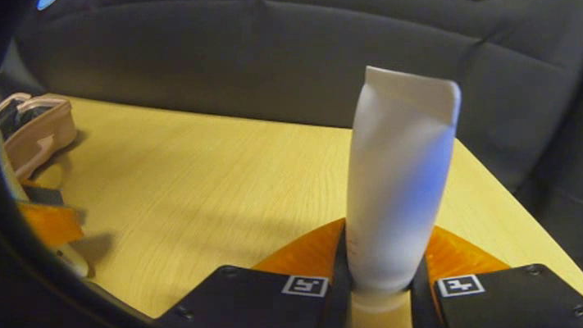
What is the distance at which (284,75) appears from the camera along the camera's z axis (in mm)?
406

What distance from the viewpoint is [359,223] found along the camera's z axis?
0.263 feet

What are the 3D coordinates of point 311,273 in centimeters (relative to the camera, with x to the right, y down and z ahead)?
(0.4, 4.9, 9.0)

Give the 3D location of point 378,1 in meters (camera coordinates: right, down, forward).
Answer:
(0.106, -0.275, 0.276)

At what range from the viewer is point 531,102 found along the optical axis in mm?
300

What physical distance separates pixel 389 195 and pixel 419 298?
4.7 centimetres

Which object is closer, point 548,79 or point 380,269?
point 380,269

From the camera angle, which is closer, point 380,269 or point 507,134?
point 380,269

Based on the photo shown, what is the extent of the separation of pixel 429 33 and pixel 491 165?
0.383 m

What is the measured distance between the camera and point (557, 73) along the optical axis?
0.234 metres

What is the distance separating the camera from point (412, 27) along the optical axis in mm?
293

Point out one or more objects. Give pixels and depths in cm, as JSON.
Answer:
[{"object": "white tube", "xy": [398, 184], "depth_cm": 6.5}]

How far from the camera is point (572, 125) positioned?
268mm

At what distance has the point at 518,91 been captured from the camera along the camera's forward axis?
0.297 m

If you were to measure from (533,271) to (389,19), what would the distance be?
392 mm

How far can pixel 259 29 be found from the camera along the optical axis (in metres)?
0.350

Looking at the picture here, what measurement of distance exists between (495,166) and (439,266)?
545 millimetres

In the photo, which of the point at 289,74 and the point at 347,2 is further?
the point at 289,74
